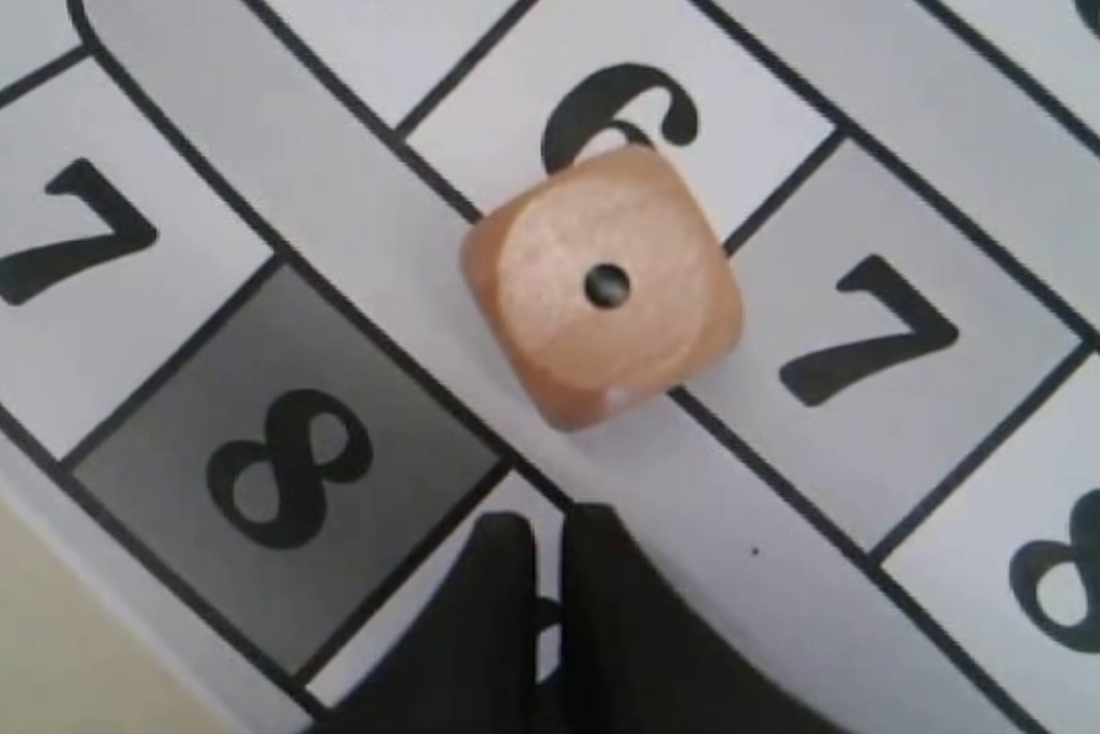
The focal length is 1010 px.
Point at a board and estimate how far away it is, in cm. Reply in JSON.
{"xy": [181, 147], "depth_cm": 15.2}
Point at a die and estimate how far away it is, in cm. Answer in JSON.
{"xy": [601, 284], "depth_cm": 11.9}
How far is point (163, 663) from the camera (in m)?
0.149
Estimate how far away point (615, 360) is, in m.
0.119
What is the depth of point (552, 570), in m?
0.148
